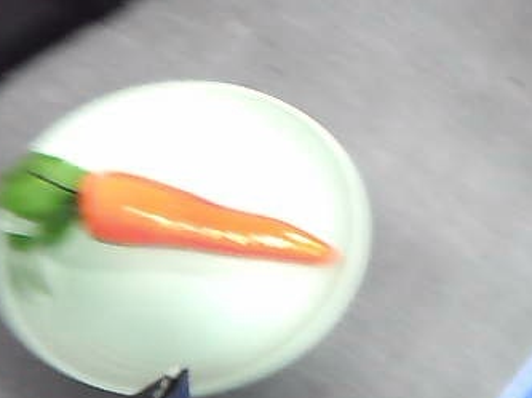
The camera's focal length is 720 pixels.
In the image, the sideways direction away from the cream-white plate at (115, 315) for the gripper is right.
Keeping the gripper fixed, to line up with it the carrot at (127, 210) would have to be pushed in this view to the right.
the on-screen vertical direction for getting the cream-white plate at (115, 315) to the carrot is up
